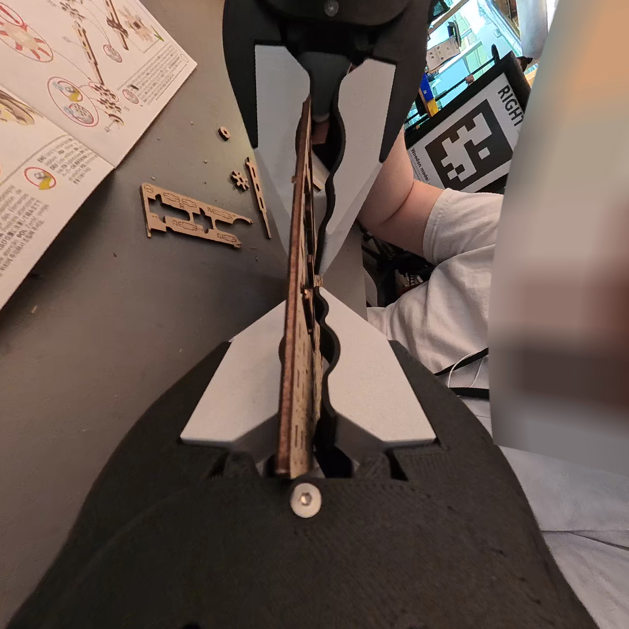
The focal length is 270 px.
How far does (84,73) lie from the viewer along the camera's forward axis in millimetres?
149

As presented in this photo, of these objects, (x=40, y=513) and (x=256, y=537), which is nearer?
(x=256, y=537)

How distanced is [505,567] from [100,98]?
249mm

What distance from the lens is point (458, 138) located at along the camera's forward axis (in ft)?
2.201

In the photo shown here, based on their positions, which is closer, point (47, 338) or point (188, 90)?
point (47, 338)

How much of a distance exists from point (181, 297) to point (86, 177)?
0.068 m

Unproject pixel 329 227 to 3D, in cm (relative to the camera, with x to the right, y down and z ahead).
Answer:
(0.8, -4.5, 13.7)

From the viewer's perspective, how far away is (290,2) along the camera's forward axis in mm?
112

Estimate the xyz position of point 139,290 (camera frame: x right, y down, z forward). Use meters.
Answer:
(-0.092, -0.013, 0.140)

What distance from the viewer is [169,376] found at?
0.139 meters

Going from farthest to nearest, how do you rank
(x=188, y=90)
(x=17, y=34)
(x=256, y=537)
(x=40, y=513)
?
(x=188, y=90)
(x=17, y=34)
(x=40, y=513)
(x=256, y=537)

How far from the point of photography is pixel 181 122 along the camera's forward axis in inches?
7.77

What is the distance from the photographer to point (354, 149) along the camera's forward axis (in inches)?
5.11

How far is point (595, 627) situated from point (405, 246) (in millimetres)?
442

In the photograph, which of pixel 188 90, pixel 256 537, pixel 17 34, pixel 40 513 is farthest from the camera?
pixel 188 90

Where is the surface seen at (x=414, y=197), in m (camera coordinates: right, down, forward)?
(0.147, -0.172, 0.390)

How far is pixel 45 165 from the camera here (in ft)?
0.357

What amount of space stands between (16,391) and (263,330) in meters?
0.092

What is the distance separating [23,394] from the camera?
0.321 ft

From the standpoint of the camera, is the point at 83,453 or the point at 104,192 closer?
the point at 83,453

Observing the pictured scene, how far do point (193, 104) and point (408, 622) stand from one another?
295 millimetres

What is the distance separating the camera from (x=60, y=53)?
0.466 ft

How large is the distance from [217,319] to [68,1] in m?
0.202
